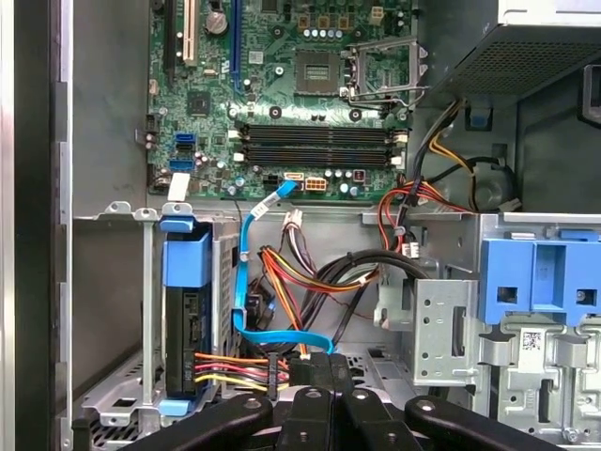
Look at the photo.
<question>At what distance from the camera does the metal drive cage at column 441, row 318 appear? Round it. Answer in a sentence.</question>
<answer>The distance from the camera to the metal drive cage at column 441, row 318 is 21 centimeters.</answer>
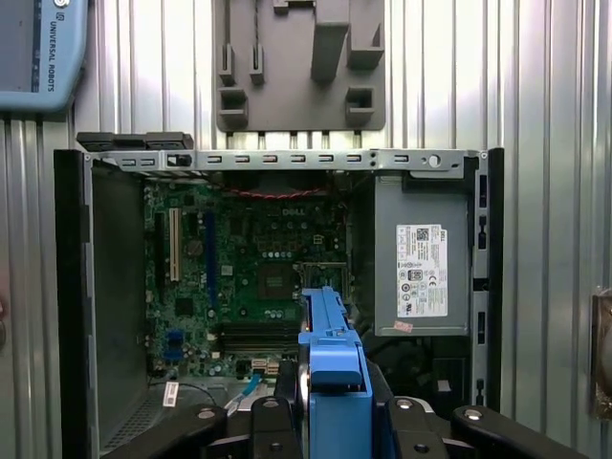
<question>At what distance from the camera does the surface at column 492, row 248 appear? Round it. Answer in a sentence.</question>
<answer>The distance from the camera to the surface at column 492, row 248 is 30 centimeters.</answer>
